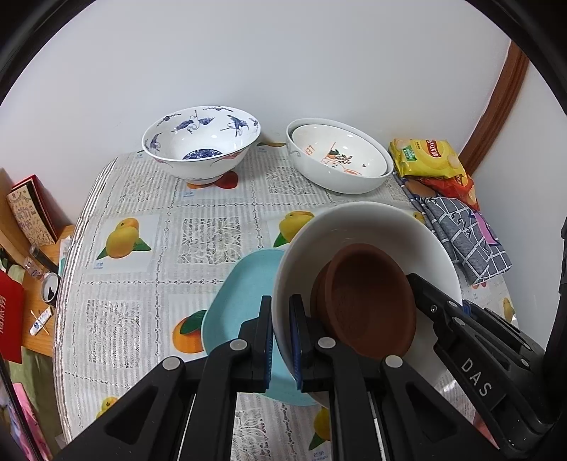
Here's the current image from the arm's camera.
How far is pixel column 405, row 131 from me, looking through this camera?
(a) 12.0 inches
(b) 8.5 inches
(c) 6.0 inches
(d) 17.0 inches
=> (d)
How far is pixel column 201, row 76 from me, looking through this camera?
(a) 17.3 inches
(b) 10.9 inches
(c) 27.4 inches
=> (b)
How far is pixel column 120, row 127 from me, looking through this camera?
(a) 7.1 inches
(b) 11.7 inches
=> (b)
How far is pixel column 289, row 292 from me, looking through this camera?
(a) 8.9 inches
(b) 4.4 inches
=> (b)
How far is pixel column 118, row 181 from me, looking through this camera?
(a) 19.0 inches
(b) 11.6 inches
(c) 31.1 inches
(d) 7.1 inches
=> (b)
